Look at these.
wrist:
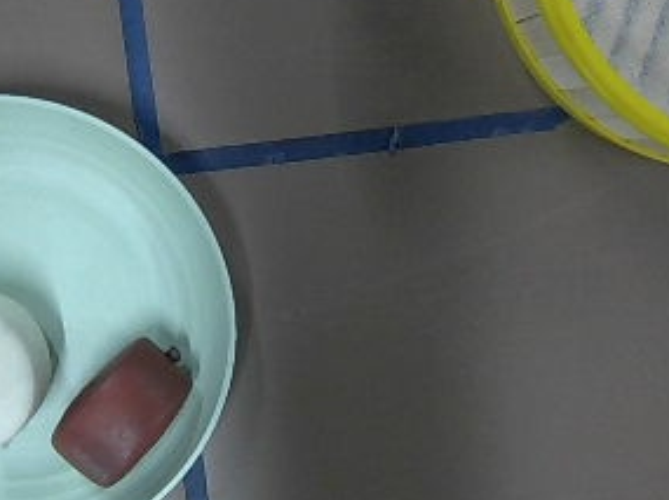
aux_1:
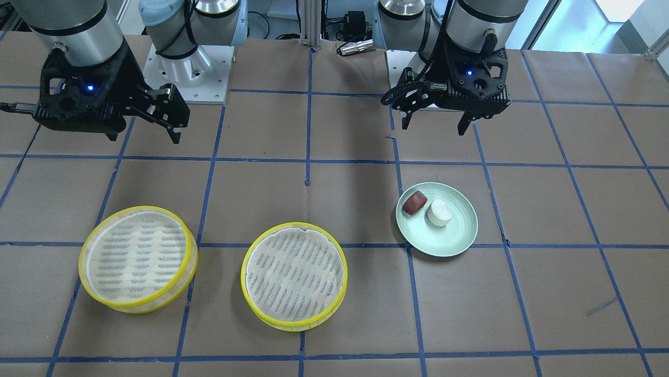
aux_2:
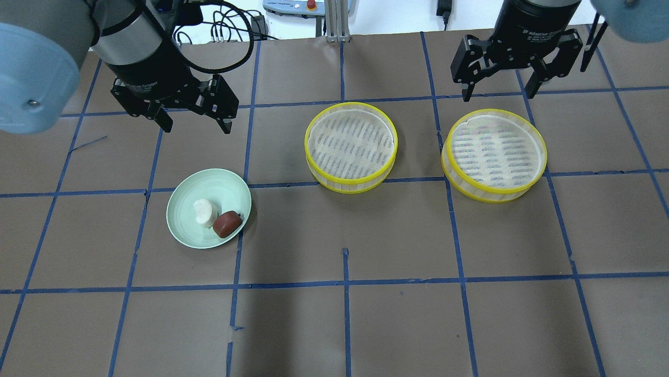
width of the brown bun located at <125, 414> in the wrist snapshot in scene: 1.4 in.
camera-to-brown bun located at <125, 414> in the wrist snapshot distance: 17.4 in.
